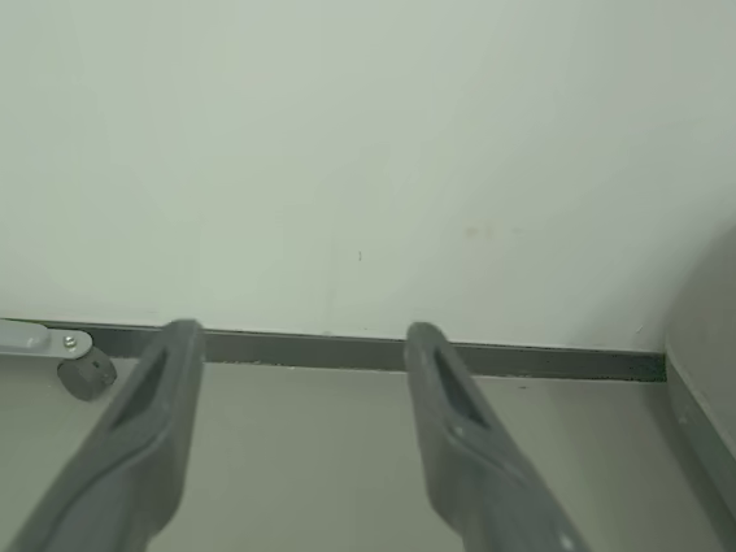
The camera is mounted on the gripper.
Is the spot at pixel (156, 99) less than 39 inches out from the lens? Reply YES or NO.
YES
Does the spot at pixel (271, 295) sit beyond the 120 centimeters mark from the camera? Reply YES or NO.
NO
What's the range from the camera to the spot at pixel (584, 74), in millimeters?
661 millimeters
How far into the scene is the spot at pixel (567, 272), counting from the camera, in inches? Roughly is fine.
32 inches
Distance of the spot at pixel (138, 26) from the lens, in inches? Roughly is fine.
23 inches
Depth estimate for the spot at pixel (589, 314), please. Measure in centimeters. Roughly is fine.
85 centimeters
